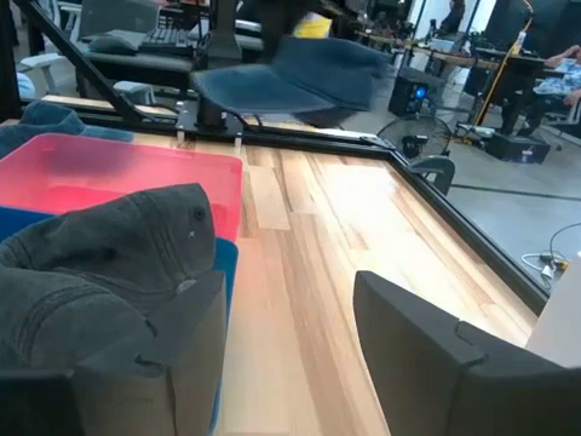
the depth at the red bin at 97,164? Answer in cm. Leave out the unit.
49.5
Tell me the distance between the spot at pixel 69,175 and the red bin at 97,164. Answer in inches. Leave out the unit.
1.7
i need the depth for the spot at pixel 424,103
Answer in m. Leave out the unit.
4.507
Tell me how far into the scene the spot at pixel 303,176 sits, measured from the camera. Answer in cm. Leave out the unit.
68.3
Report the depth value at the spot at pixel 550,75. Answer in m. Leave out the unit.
4.049
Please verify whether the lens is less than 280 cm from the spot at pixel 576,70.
No.
